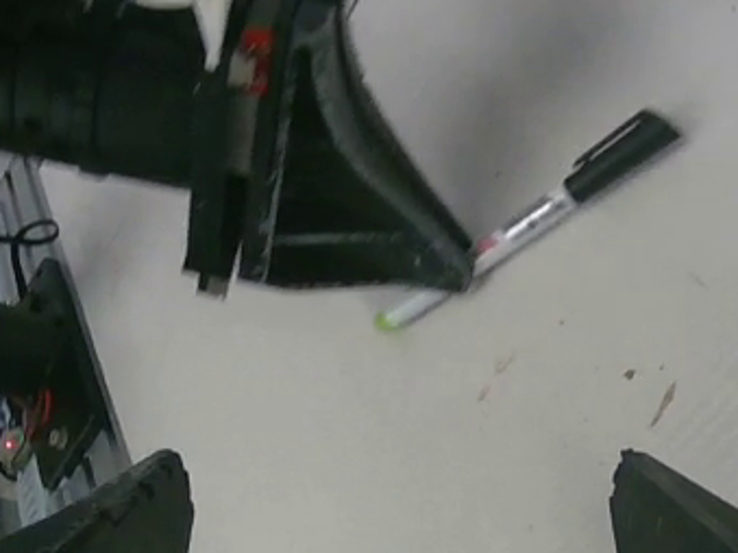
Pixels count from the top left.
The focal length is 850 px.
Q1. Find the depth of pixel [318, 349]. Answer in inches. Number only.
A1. 15.4

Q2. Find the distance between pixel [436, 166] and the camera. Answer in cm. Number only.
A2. 37.5

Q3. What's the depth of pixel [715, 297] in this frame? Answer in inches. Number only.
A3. 10.1

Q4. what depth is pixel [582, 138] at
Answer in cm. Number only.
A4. 31.9

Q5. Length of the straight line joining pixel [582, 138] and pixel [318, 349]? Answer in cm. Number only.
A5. 15.2

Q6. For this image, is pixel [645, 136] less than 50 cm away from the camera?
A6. yes

